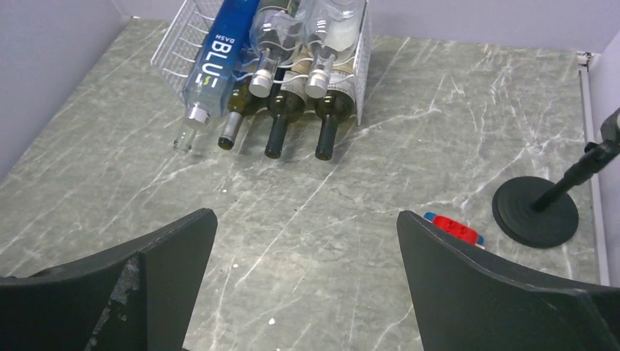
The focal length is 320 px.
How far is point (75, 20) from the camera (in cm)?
80.6
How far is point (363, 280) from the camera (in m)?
0.479
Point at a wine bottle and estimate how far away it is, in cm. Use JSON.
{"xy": [287, 99], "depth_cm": 57.9}
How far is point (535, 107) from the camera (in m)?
0.576
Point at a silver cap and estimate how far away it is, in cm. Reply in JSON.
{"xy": [261, 82], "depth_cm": 48.9}
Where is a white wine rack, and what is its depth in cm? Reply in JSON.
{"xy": [173, 58], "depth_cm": 61.1}
